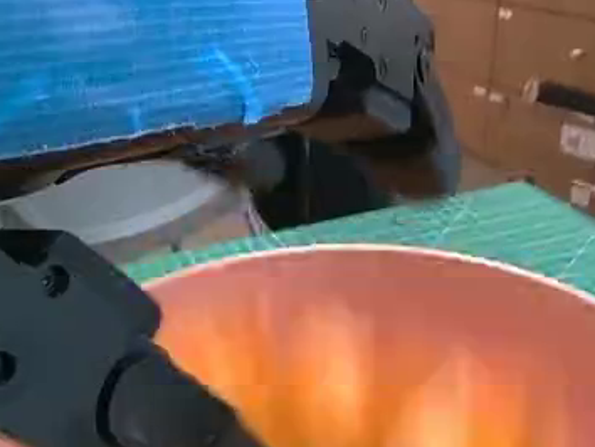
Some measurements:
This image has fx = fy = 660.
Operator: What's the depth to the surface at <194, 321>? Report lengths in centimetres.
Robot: 22.9 centimetres
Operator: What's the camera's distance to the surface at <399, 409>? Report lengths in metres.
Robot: 0.246 metres
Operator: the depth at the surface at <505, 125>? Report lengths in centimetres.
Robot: 189.7 centimetres
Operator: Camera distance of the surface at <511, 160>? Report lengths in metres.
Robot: 1.904 metres
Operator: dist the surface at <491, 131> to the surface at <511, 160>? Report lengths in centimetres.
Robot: 23.7 centimetres
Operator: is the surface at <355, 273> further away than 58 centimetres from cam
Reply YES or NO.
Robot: NO
